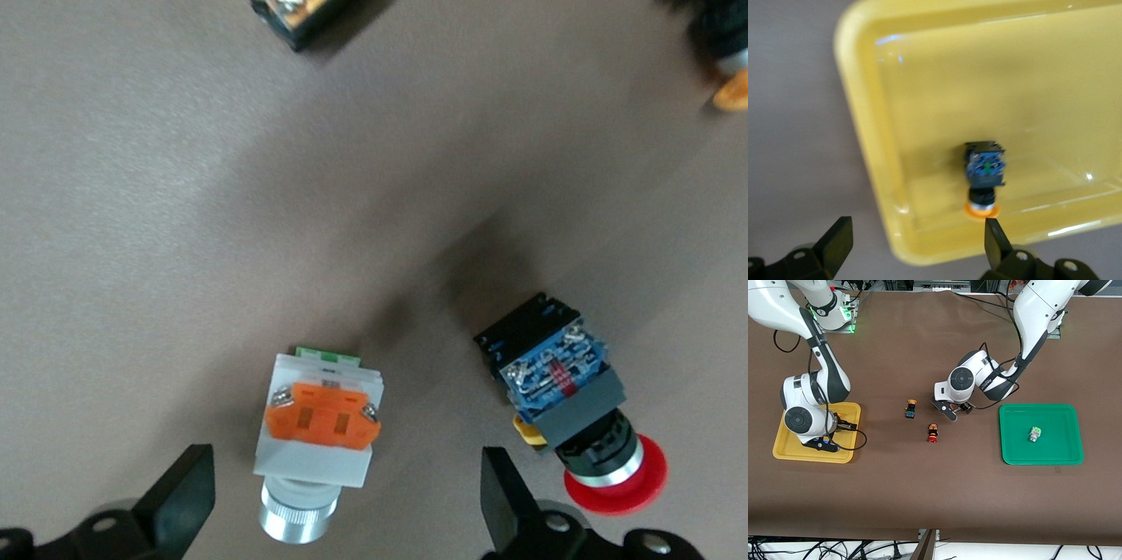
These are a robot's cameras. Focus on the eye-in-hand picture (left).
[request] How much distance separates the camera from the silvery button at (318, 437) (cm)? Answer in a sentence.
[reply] The silvery button at (318, 437) lies at roughly 15 cm from the camera.
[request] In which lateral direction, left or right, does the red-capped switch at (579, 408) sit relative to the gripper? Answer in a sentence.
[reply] Relative to my fingers, the red-capped switch at (579, 408) is on my right.
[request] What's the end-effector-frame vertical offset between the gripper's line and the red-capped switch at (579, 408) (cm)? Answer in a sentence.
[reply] In the gripper frame, the vertical correction needed to align with the red-capped switch at (579, 408) is 2 cm up.
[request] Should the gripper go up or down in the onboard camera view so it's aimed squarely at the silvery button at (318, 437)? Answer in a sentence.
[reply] To line up on the silvery button at (318, 437), the camera view shows the gripper should go up.
